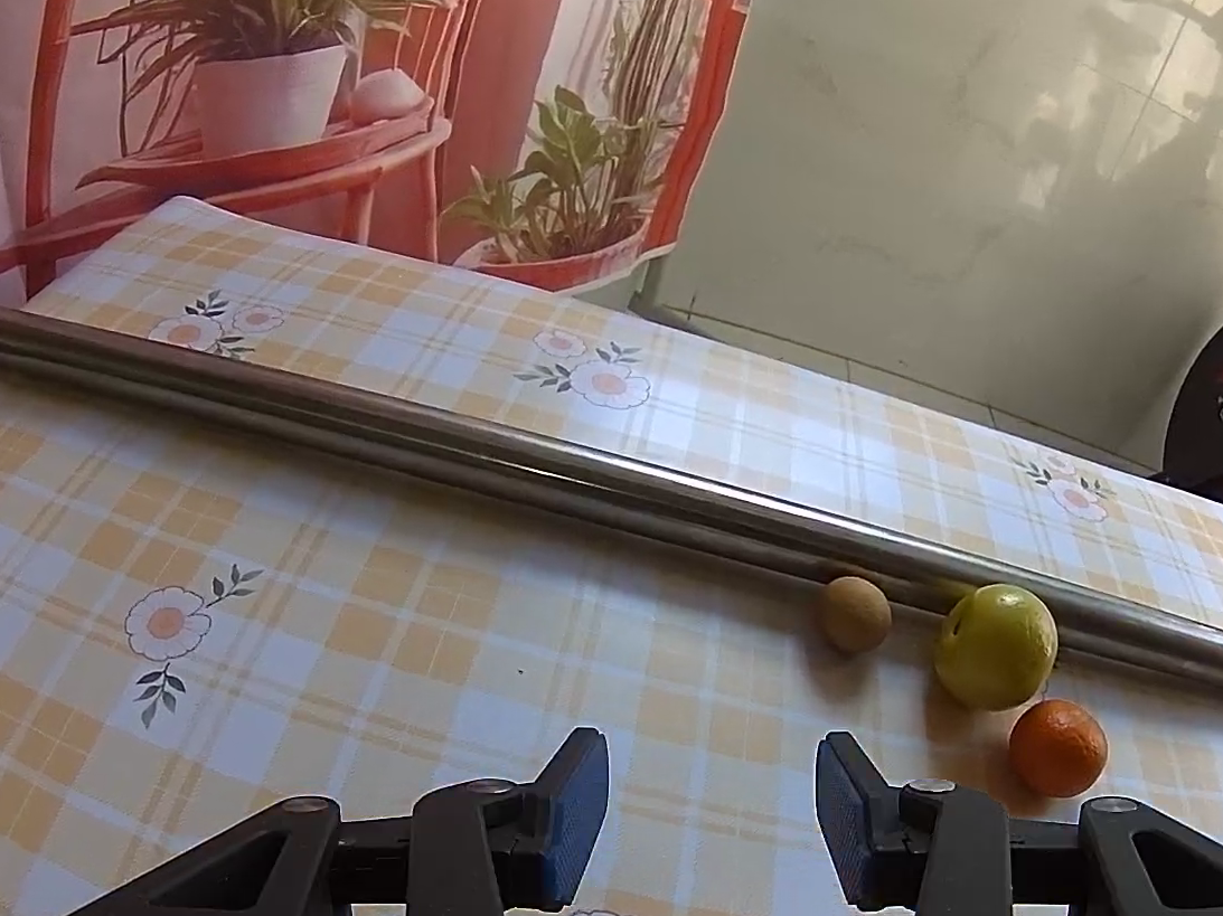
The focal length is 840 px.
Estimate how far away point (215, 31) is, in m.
0.440
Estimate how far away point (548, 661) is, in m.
0.271
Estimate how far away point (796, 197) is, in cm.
127.2
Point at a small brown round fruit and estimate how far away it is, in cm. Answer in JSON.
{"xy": [856, 615], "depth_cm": 30.1}
